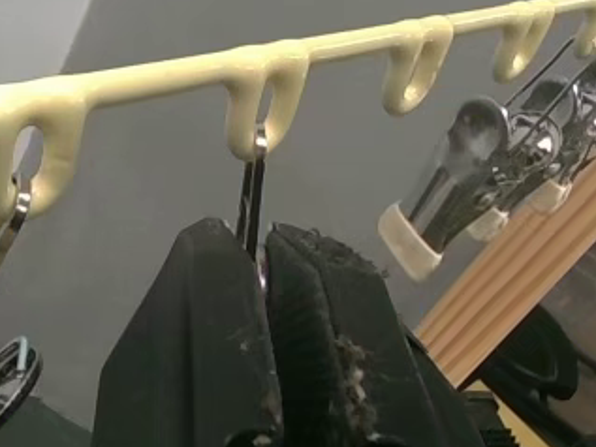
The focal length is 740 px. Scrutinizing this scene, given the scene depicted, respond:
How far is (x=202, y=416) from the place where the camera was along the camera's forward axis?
64 millimetres

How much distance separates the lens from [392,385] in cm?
7.1

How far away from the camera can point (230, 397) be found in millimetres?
66

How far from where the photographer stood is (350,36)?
0.135m

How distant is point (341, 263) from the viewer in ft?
0.288

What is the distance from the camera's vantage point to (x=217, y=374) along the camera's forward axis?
0.067m

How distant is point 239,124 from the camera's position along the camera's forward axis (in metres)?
0.114

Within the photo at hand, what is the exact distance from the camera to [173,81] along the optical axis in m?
0.105

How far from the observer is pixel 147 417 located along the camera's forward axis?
0.213 ft

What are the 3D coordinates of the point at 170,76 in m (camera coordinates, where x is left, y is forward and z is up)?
(0.019, 0.104, 0.021)
